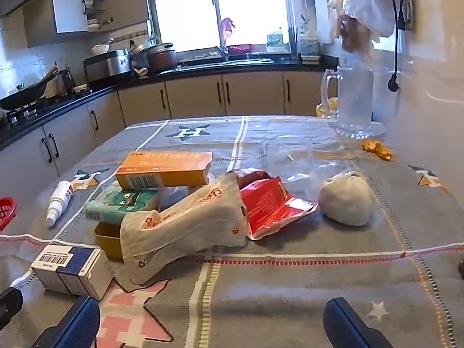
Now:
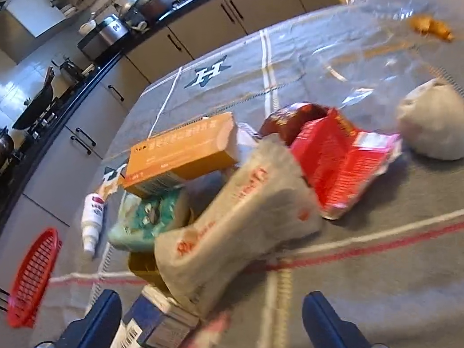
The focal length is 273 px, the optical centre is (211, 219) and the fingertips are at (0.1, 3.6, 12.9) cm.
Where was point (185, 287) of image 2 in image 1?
[140, 250]
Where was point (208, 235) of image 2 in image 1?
[169, 219]
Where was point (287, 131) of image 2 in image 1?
[241, 181]
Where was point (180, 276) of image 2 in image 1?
[141, 240]
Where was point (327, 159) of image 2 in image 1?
[264, 205]
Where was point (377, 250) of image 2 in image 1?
[285, 263]
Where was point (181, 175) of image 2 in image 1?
[163, 180]
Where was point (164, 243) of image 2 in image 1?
[133, 217]
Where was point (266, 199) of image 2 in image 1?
[215, 209]
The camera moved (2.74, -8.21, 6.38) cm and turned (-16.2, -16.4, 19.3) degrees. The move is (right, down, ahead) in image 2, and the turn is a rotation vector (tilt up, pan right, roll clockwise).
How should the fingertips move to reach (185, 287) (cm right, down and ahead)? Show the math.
Match in image 1: (140, 250)
Lens distortion: small
With the camera's turn undone = (140, 250) rotated by (16.2, 16.4, -19.3) degrees = (220, 182)
Shift in y = 182 − 287 = -105 px
Pixels from centre = 182 − 219 = -37 px
Depth = (focal length × move down − pixels from centre × move ahead) ÷ shift = (273 × (-8.21) − (-37) × 6.38) ÷ (-105) = (-2241.33 − (-236.06)) ÷ (-105) = -2005.27 ÷ (-105) = 19.1 cm
Right of the camera ≈ -1.8 cm
Down from the camera ≈ 4.9 cm
From the fingertips = (right, down, depth) − fingertips = (-1.8, 4.9, 19.1) − (0.1, 3.6, 12.9) = (-1.9, 1.3, 6.2) cm
Between the fingers? no
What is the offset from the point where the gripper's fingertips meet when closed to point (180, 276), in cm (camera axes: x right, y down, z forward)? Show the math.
Match in image 1: (141, 240)
Lens distortion: small
With the camera's turn undone = (141, 240) rotated by (16.2, 16.4, -19.3) degrees = (217, 172)
Shift in y = 172 − 276 = -104 px
Pixels from centre = 172 − 219 = -47 px
Depth = (focal length × move down − pixels from centre × move ahead) ÷ shift = (273 × (-8.21) − (-47) × 6.38) ÷ (-104) = (-2241.33 − (-299.86)) ÷ (-104) = -1941.47 ÷ (-104) = 18.7 cm
Right of the camera = (x − centre x) × depth ÷ focal length = (180 − 211) × 18.7 ÷ 273 = -2.1 cm
Down from the camera = (y − centre y) × depth ÷ focal length = (276 − 219) × 18.7 ÷ 273 = 3.9 cm
From the fingertips = (right, down, depth) − fingertips = (-2.1, 3.9, 18.7) − (0.1, 3.6, 12.9) = (-2.2, 0.3, 5.8) cm
Between the fingers? no
